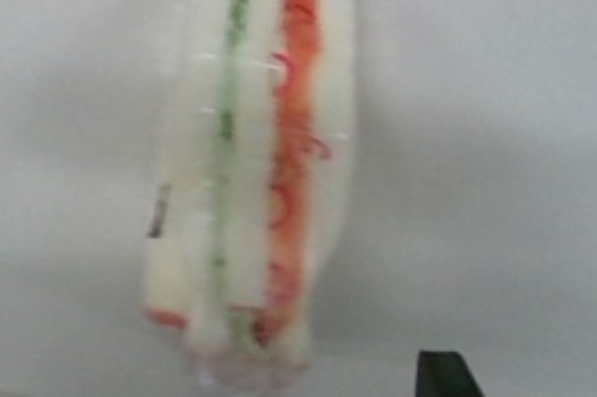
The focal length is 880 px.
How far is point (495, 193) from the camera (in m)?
0.322
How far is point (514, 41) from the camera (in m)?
0.312
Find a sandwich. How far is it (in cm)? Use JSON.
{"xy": [255, 150], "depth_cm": 25.4}
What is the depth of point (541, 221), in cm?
32.5
